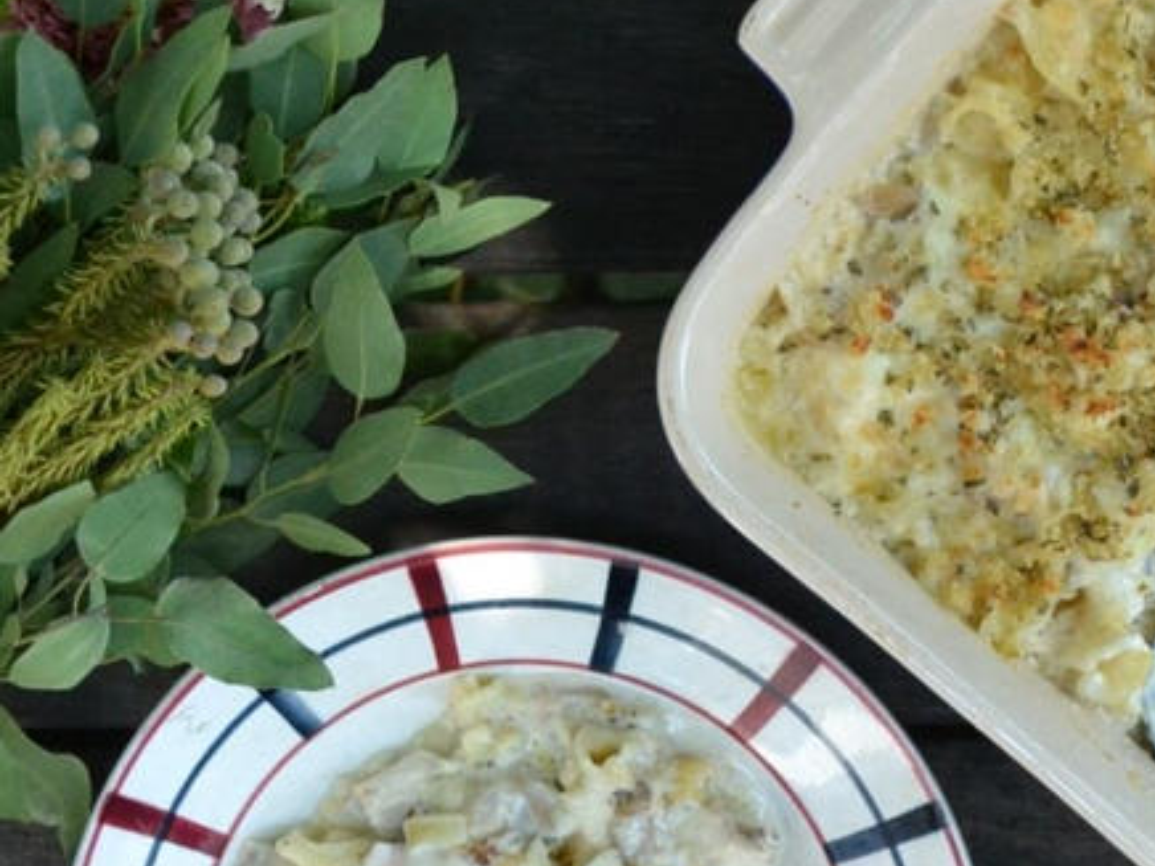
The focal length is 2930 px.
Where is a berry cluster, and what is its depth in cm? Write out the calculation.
Position in the image: (205, 247)
Edge pixels: (186, 144), (226, 366)
Span in the image = √((226 - 186)² + (366 - 144)²) = 226 px
Actual span ≈ 4.7 cm
Distance from the camera = focal length × actual span / span in the image = 2930 × 4.7 / 226 = 60.9 cm
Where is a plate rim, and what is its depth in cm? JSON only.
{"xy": [705, 716], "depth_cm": 75.3}
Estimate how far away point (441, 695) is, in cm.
75.6
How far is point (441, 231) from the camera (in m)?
0.683
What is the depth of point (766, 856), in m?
0.758
